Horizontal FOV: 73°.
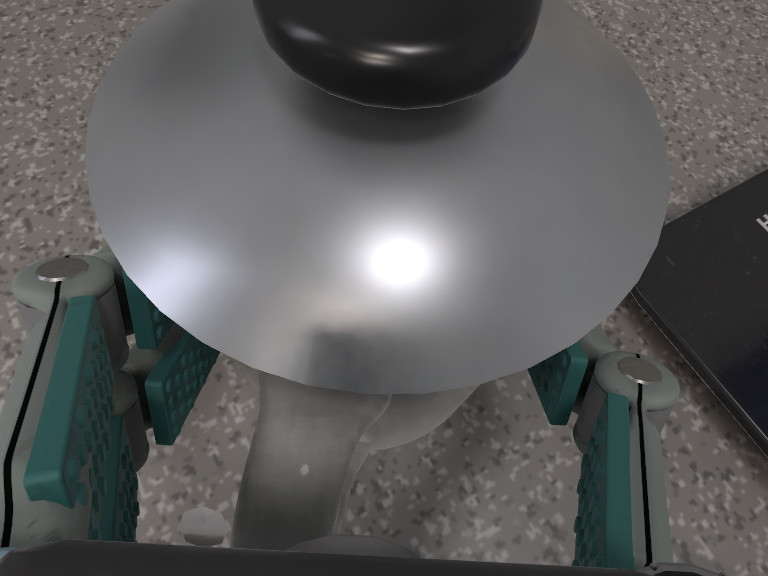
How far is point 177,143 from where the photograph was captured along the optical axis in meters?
0.069

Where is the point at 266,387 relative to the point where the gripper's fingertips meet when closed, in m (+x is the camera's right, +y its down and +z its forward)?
(-0.014, 0.013, -0.055)

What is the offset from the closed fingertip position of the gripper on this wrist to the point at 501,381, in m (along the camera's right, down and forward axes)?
(0.048, 0.033, 0.059)

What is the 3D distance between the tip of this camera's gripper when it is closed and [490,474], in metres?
0.086

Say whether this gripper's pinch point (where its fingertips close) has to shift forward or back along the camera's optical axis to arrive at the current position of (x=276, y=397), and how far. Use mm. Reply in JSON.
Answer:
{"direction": "back", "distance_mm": 57}

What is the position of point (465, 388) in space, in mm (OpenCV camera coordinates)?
(16, 20, 102)

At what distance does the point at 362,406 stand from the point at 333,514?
0.015 meters

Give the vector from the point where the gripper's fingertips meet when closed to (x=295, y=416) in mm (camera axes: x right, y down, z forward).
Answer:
(-8, 16, -60)

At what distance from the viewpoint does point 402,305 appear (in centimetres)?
6.3

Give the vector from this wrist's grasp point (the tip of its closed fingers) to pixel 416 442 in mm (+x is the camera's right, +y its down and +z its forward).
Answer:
(15, 52, 48)

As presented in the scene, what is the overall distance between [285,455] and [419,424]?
0.058 metres

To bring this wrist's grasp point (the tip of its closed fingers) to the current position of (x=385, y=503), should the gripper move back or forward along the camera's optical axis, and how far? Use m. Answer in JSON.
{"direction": "forward", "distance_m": 0.038}

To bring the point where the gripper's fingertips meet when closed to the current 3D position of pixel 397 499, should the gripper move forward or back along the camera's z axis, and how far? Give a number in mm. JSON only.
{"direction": "forward", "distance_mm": 39}

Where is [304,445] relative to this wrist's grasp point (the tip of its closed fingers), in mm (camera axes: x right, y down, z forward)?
(-7, 20, -62)

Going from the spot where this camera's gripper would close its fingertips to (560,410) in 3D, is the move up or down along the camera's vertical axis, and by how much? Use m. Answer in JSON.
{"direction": "down", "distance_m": 0.023}

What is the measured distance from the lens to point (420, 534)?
168mm

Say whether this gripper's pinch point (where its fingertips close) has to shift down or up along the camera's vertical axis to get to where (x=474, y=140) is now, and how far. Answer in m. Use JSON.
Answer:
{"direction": "up", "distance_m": 0.022}

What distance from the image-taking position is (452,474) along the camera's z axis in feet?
0.578

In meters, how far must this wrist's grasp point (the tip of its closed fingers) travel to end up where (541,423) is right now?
0.093

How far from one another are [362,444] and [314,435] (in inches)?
2.58
